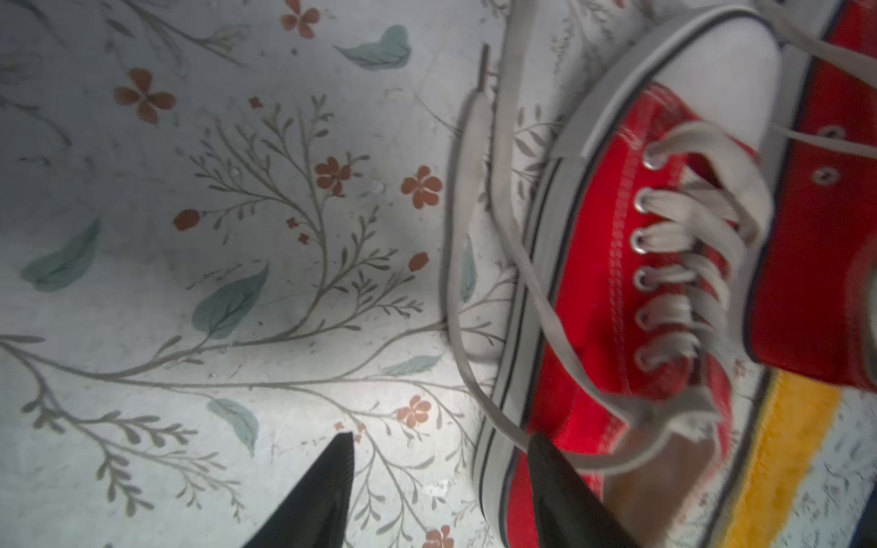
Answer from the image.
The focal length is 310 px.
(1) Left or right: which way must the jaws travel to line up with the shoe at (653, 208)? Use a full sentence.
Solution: From the hand's current position, the shoe at (653, 208) is to the right.
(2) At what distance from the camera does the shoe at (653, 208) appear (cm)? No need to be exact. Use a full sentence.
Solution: The shoe at (653, 208) is at a depth of 13 cm.
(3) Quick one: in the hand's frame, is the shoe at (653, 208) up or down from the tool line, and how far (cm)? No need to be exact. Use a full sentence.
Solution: The gripper's vertical error to the shoe at (653, 208), expressed in its own frame, is 5 cm up.
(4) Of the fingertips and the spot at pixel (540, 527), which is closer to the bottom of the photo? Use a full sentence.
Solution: The spot at pixel (540, 527) is nearer the bottom of the photo than the fingertips.
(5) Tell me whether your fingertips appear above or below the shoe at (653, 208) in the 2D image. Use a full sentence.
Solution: In the 2D image, the fingertips are below the shoe at (653, 208).
